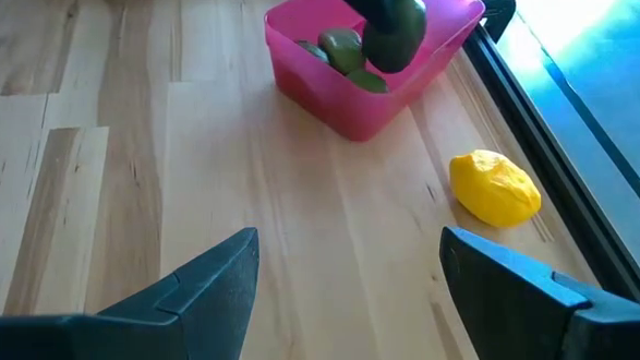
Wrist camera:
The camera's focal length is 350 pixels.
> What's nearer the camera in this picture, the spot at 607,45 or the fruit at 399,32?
fruit at 399,32
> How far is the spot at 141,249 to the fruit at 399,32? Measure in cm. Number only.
25
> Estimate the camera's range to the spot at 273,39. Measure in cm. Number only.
28
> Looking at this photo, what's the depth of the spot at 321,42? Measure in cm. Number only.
32
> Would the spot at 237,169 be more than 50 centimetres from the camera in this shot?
No.
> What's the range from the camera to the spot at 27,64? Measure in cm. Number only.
31
